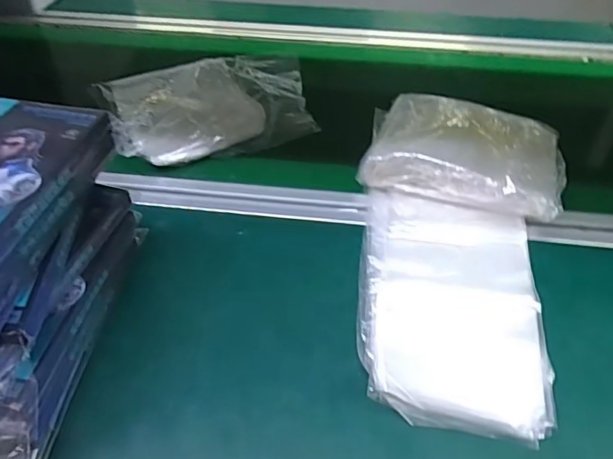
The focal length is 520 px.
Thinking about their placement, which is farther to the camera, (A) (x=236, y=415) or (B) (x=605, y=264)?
(B) (x=605, y=264)

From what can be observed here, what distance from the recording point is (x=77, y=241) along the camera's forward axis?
0.361 metres

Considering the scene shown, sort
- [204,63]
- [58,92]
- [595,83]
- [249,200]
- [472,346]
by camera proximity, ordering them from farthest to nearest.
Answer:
[58,92]
[595,83]
[204,63]
[249,200]
[472,346]

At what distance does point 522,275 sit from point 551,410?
0.371ft

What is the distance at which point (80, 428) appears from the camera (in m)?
0.335

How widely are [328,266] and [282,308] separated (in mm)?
56

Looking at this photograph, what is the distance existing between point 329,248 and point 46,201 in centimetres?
23.1

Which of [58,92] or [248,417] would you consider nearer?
[248,417]

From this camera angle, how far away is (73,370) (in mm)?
345

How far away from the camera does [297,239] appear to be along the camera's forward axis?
1.523 ft

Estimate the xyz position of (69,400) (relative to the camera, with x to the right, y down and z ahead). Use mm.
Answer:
(-154, 112, 339)

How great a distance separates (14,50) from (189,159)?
44.2 cm

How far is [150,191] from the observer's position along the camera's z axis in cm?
49.3

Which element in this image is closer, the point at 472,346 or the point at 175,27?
the point at 472,346

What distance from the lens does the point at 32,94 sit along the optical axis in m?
0.778

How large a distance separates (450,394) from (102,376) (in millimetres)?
239

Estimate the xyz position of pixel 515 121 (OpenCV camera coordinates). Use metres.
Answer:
(0.208, -0.107, 0.519)

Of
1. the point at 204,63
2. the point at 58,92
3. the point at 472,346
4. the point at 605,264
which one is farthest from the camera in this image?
the point at 58,92

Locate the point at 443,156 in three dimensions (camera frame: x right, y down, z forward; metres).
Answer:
(0.121, -0.065, 0.463)

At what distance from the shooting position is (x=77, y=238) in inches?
14.26

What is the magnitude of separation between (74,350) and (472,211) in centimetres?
34.7

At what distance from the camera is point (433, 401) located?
1.149ft

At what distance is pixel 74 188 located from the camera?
0.335m
